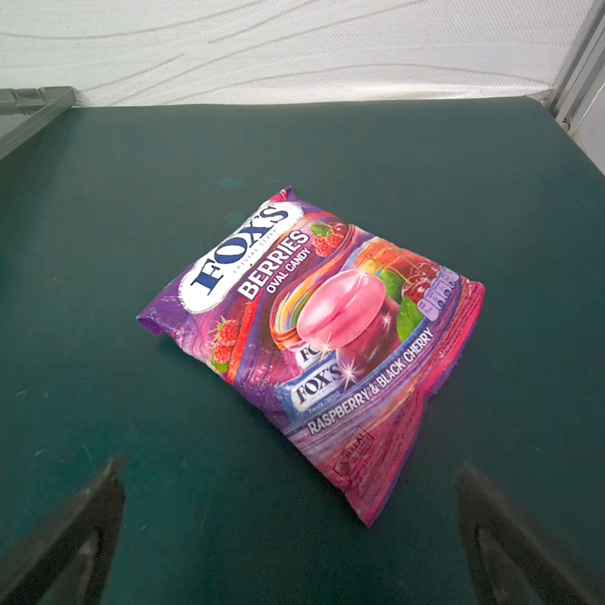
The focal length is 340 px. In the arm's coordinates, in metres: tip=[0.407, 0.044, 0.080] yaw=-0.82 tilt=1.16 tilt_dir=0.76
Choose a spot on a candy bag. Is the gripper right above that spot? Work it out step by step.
Candy bag: at (330, 322)
Spot straight below the gripper: (288, 525)
Error right in the picture ≈ 0.023 m
Error up in the picture ≈ 0.074 m
Picture right, in the arm's axes = (cos(yaw), sin(yaw)) = (cos(-0.82), sin(-0.82)) = (0.682, -0.731)
Picture up, in the arm's axes = (-sin(yaw), cos(yaw)) = (0.731, 0.682)
Move = error right * picture right + error up * picture up = 0.023 * (0.682, -0.731) + 0.074 * (0.731, 0.682) = (0.070, 0.034) m
Target = tip + move = (0.407, 0.044) + (0.070, 0.034) = (0.477, 0.078) m
Distance to move = sqrt(0.070^2 + 0.034^2) = 0.078 m
Lined up (within 0.02 m)? 0.078 >= 0.02, so no
